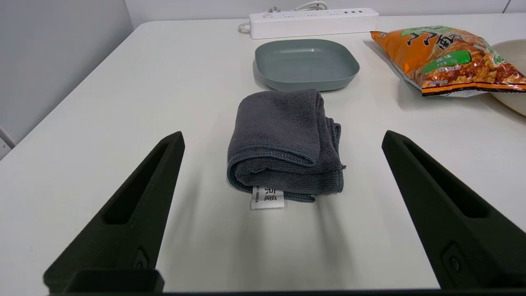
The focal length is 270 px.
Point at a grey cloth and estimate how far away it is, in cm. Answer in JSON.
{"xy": [284, 157], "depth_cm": 19.0}
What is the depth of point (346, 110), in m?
0.31
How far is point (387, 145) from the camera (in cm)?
11.9
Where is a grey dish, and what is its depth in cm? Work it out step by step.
Pixel: (302, 64)
Endpoints: (256, 65), (358, 65)
Apparent size = 358 - 256 = 102 px
Physical size ≈ 13.7 cm
Distance = focal length · physical size / apparent size = 270 · 13.7 / 102 = 36.3 cm
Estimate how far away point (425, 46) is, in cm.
32.1
